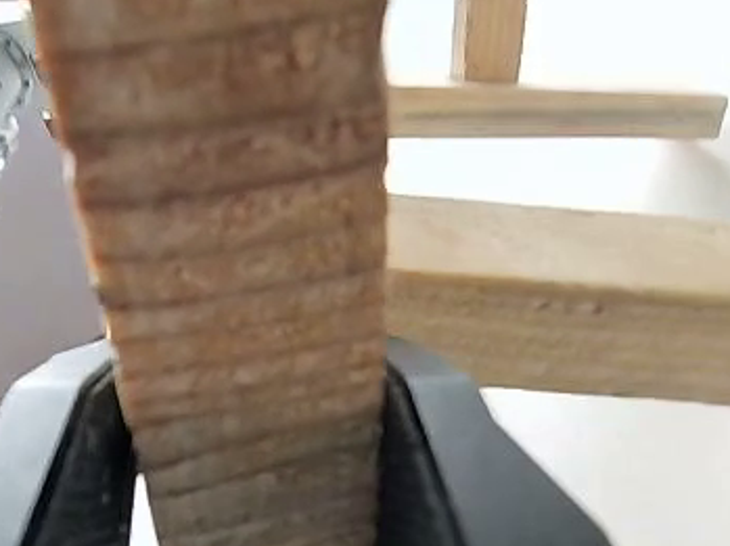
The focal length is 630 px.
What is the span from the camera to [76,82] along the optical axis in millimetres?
59

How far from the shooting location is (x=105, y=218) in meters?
0.064

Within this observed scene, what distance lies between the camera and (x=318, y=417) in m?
0.078

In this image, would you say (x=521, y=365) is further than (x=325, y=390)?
Yes

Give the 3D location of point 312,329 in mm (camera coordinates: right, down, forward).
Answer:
(-6, 7, 74)

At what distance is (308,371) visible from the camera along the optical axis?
0.075 m

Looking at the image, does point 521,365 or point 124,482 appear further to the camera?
point 521,365

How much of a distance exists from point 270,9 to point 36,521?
0.177 feet

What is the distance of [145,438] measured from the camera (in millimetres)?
73

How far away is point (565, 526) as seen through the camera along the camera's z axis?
6.2 centimetres

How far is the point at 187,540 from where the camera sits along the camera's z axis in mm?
80

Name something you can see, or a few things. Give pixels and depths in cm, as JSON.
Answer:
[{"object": "crossbars", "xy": [601, 306], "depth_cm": 11.4}]

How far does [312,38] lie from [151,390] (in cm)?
4.2

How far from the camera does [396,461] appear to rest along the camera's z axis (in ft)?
0.247

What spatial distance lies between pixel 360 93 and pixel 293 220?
1.5 centimetres

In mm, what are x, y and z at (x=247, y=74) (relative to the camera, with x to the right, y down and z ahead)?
(-12, -20, 64)

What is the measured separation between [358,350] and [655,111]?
24.8 cm
